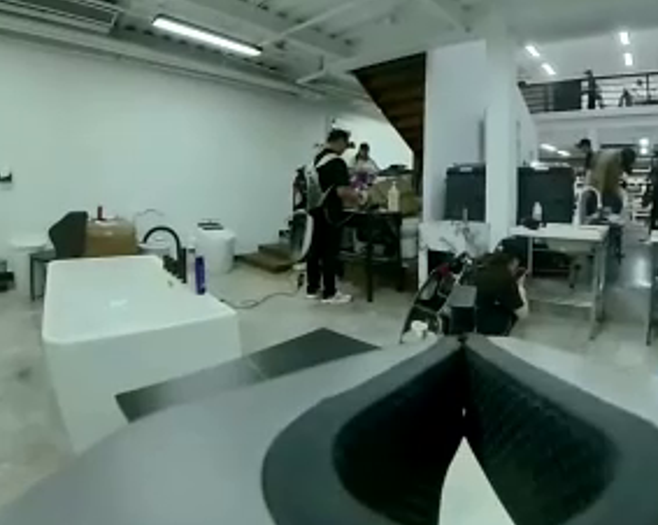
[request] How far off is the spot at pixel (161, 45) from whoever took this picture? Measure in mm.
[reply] It's 3711mm away.
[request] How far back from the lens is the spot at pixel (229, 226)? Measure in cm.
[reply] Depth: 500.8cm.
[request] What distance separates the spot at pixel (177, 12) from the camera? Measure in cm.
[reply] 319.3cm, roughly.
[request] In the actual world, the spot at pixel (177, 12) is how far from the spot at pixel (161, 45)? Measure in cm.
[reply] About 63.4cm apart.
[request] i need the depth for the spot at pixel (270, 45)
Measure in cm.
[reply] I'd say 378.0cm.
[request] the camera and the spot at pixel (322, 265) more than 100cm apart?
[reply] Yes.
